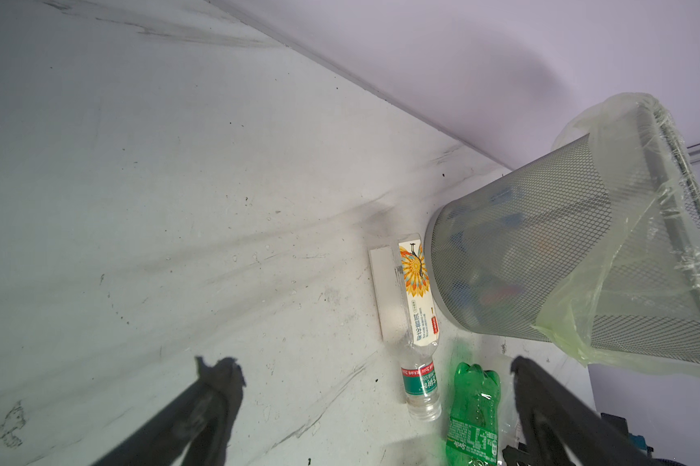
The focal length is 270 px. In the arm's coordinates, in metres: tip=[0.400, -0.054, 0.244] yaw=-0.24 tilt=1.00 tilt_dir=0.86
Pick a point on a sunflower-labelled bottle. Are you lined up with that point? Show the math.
Sunflower-labelled bottle: pixel (418, 307)
Where the gripper would land if lowered vertically: (247, 348)
Offset right in the picture ≈ 0.166 m
Offset up in the picture ≈ 0.038 m
Picture right, in the arm's axes = (cos(yaw), sin(yaw)) = (cos(-0.24), sin(-0.24)) = (0.971, -0.238)
Picture up, in the arm's axes = (-sin(yaw), cos(yaw)) = (0.238, 0.971)
Move = offset right × picture right + offset up × picture up = 0.166 × (0.971, -0.238) + 0.038 × (0.238, 0.971) = (0.170, -0.003) m
Goal = tip + move = (0.400, -0.054) + (0.170, -0.003) = (0.570, -0.057) m
Length of the move = √(0.170² + (-0.003)²) = 0.170 m
Lined up (within 0.02 m)? 0.170 ≥ 0.02, so no
